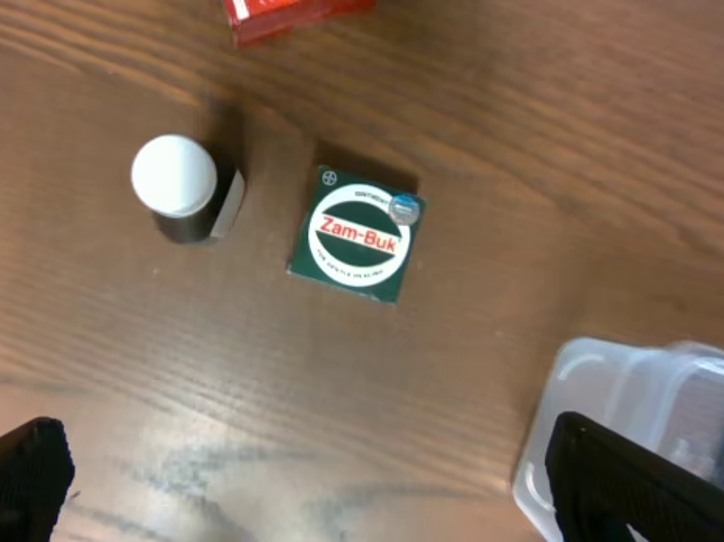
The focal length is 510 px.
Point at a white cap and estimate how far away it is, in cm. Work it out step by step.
Position in the image: (173, 173)
Opposite edges: (136, 156), (211, 194)
Apparent size = √((211 − 136)² + (194 − 156)²) = 84 px
Real size ≈ 3.1 cm
Depth = focal length × real size ÷ apparent size = 510 × 3.1 ÷ 84 = 18.8 cm
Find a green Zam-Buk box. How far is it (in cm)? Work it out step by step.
Position in the image: (363, 217)
Opposite edges: (306, 219), (410, 252)
Apparent size = √((410 − 306)² + (252 − 219)²) = 109 px
Real size ≈ 6.0 cm
Depth = focal length × real size ÷ apparent size = 510 × 6.0 ÷ 109 = 28.1 cm
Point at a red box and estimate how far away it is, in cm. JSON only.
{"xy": [270, 5], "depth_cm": 26.6}
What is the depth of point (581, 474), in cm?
8.4
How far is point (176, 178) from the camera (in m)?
0.189
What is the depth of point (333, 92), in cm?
30.4
